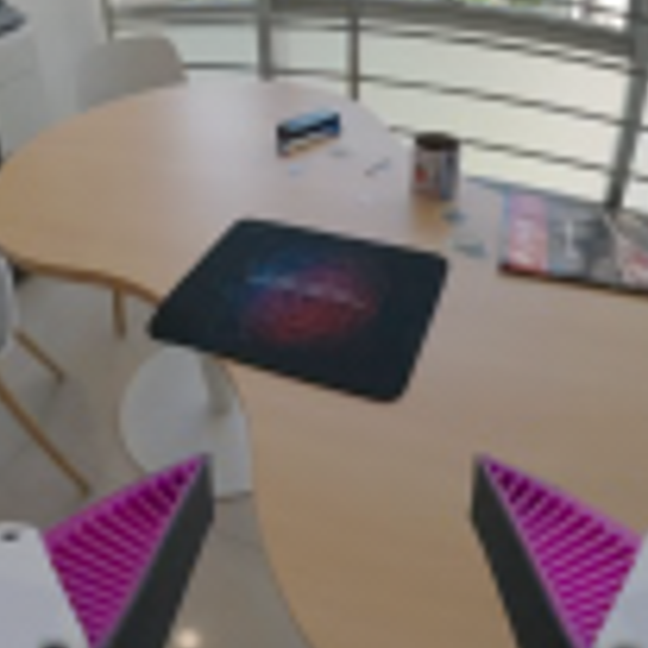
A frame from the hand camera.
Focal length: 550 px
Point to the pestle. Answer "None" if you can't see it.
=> None
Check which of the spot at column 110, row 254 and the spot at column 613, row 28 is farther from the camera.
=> the spot at column 613, row 28
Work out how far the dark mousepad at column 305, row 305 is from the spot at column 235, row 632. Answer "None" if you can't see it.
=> roughly 800mm
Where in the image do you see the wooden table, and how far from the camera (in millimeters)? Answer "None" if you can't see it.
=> column 644, row 412, 484mm
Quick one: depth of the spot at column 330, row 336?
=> roughly 586mm
